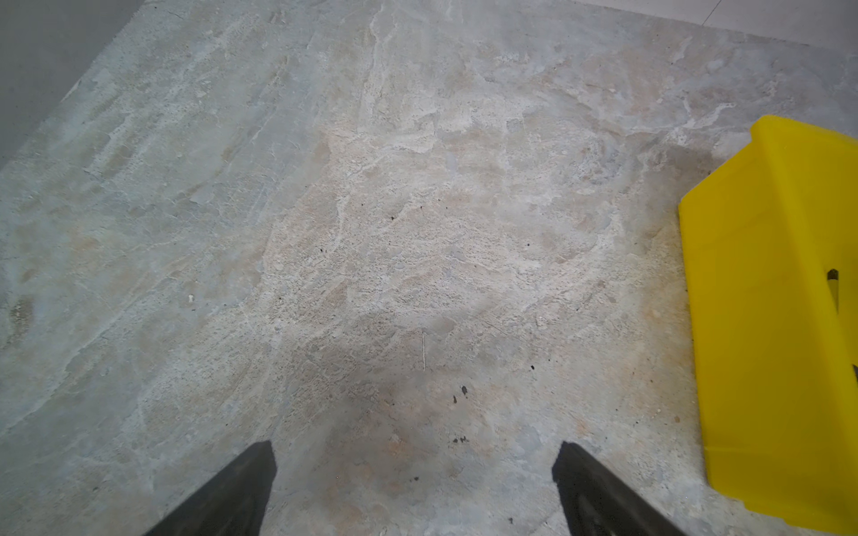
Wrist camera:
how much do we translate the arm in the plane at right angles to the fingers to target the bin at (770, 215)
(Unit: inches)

Right 8.6 inches / up 1.5 inches.

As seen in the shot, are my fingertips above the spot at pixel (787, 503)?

Yes.

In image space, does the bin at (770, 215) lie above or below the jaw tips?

Above.

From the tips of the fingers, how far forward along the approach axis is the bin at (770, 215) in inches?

4.6 inches.

